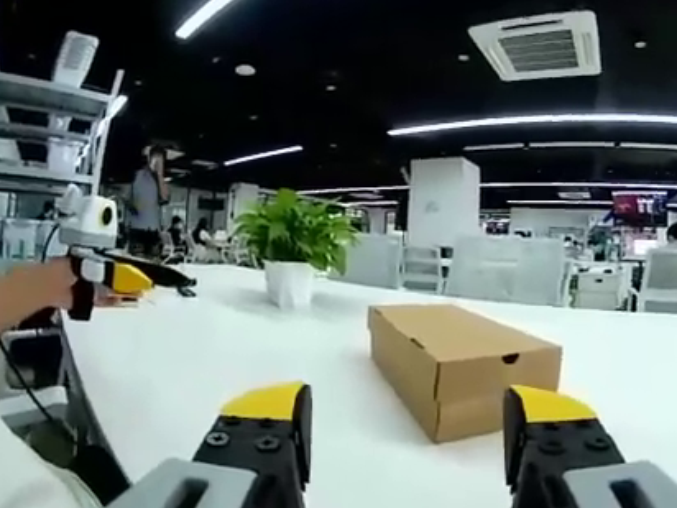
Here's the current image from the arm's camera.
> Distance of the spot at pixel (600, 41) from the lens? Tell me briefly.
About 1.76 m from the camera.
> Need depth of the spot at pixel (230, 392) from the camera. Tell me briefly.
Roughly 0.42 m.
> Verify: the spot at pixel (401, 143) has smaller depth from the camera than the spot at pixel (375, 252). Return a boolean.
False
